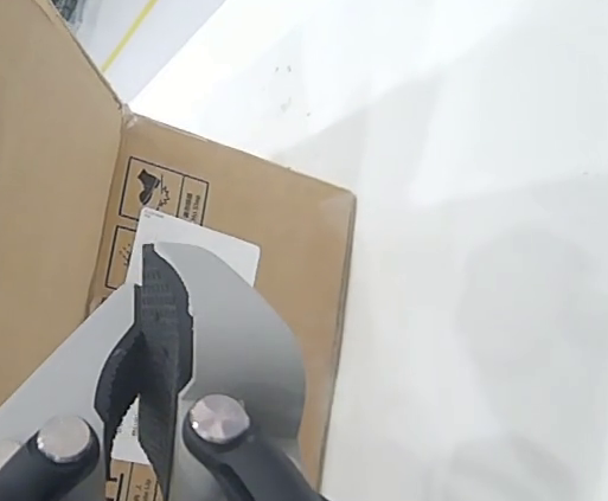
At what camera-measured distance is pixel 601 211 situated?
0.253 m

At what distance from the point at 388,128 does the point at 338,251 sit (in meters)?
0.081

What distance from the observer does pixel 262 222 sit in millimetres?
322

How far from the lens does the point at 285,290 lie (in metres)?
0.327

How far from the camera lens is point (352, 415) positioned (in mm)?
328

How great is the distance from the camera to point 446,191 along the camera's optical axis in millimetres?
319

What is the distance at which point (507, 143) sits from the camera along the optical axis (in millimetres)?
296

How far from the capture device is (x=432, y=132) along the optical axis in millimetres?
338

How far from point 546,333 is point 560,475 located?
5.5 cm

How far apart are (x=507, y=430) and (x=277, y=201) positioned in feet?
0.525

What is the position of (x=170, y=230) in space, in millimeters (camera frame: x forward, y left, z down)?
(284, 69, -10)

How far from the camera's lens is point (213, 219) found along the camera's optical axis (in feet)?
0.988

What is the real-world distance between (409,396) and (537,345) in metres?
0.070

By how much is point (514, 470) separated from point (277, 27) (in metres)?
0.402

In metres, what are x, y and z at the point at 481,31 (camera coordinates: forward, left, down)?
(0.326, -0.088, -0.112)

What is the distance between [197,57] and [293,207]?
39.1cm

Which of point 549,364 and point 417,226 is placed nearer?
point 549,364

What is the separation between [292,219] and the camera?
33.4 cm

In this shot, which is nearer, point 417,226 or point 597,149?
point 597,149

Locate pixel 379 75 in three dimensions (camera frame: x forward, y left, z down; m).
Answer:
(0.386, -0.044, -0.110)
